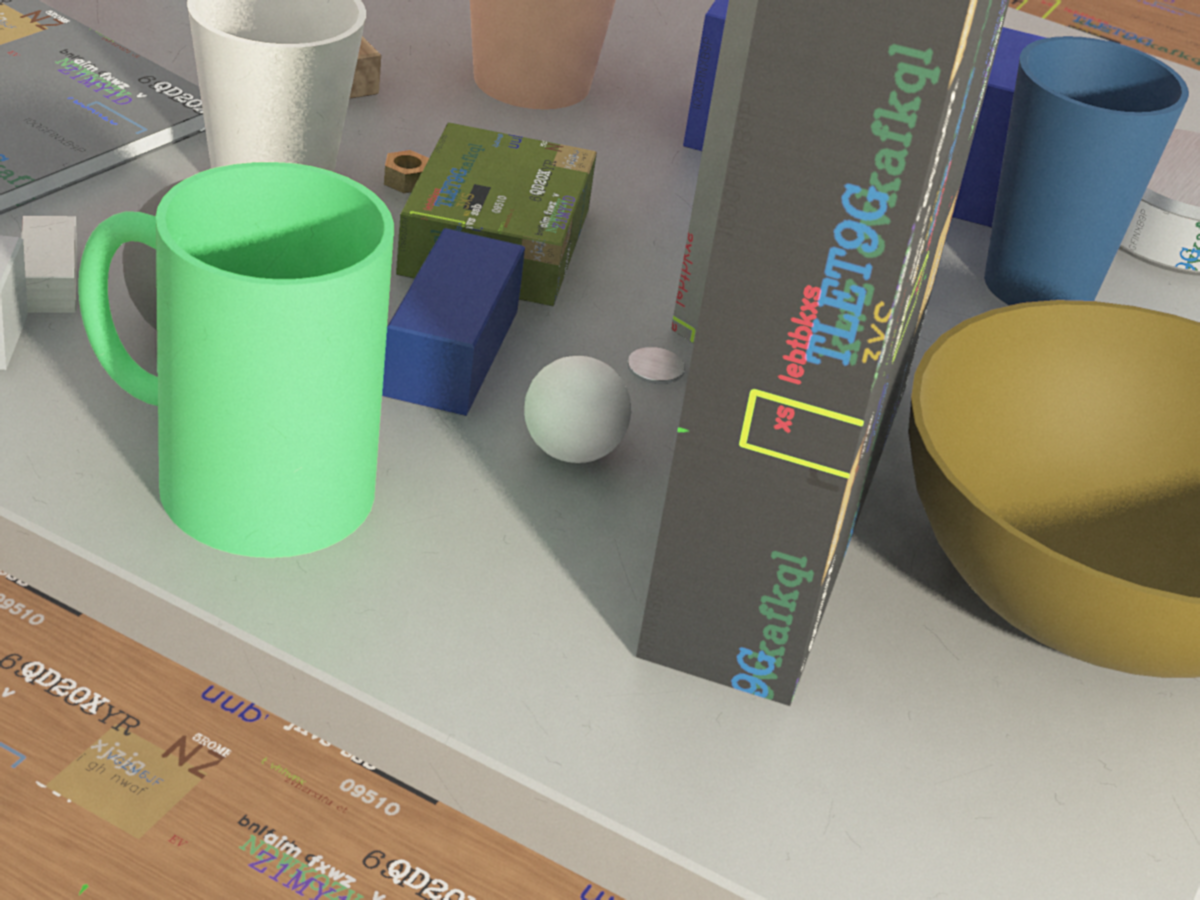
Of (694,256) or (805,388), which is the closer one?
(805,388)

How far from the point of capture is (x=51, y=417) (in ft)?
2.383

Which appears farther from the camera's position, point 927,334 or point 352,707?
point 927,334

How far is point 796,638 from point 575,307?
0.783ft

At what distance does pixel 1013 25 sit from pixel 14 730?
0.987 metres

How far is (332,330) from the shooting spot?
24.88 inches

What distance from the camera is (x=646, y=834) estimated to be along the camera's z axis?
0.602m

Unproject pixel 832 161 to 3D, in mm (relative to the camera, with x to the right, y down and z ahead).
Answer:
(63, -79, 539)

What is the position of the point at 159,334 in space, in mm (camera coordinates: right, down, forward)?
(-145, -38, 654)

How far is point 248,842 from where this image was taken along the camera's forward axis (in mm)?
1553

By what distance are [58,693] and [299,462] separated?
107.5cm

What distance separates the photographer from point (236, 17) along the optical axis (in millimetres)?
857

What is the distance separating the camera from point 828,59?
1.715ft

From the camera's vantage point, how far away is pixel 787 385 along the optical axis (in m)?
0.584

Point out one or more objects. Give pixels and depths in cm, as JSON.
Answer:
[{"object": "ball", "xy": [577, 409], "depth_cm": 71.7}, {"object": "cup", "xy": [275, 80], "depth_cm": 81.1}]

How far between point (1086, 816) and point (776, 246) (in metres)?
0.216

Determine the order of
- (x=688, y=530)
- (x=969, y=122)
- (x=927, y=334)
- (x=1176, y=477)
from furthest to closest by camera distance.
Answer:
(x=927, y=334)
(x=1176, y=477)
(x=969, y=122)
(x=688, y=530)

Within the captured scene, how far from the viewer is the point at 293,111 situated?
0.823m
